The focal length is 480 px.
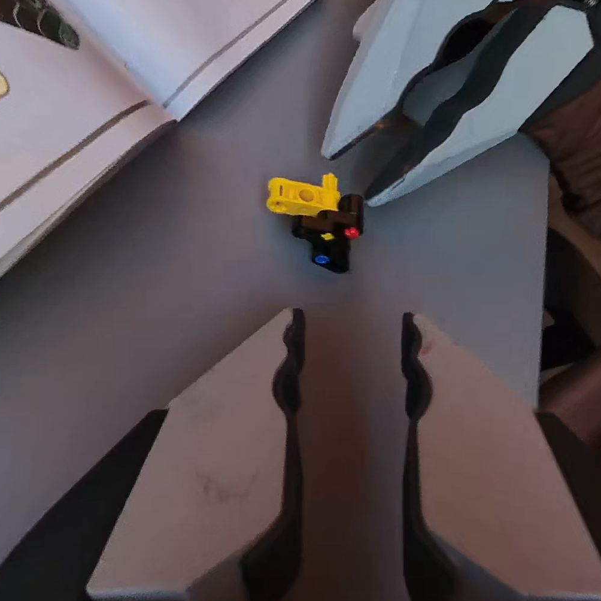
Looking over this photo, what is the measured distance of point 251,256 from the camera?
159 millimetres

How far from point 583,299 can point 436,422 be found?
419 mm

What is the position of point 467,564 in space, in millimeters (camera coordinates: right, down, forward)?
(23, 37, 60)

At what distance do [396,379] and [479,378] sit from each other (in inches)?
3.35

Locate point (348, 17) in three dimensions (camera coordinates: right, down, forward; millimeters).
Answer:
(25, -127, 238)

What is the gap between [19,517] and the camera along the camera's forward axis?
3.97 inches

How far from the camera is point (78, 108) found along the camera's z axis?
0.11 meters

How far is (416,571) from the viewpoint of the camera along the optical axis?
0.07m

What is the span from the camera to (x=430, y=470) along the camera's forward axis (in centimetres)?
7.6

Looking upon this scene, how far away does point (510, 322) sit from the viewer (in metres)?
0.25

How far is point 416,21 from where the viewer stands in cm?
15.8

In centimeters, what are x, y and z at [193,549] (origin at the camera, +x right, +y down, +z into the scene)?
(-1.5, 3.6, 6.7)

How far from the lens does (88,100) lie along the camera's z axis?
0.12 m

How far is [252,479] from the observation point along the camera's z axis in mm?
78

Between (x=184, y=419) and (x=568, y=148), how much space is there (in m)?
0.36

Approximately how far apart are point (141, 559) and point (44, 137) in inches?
3.33
